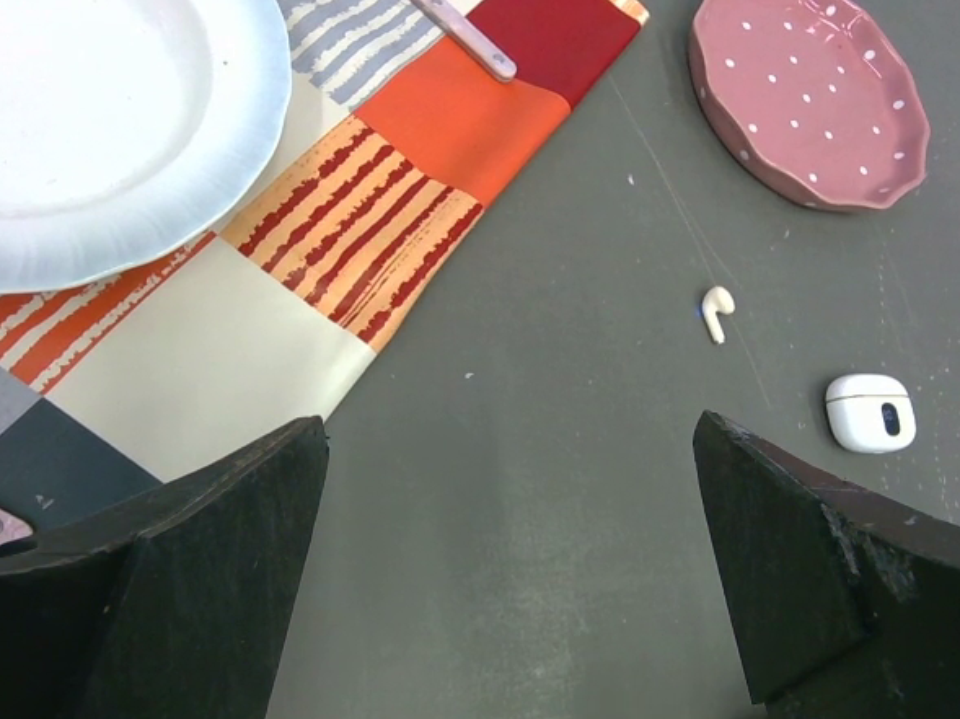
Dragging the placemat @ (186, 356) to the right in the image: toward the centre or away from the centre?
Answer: toward the centre
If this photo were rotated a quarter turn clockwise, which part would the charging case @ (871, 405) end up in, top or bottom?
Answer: bottom
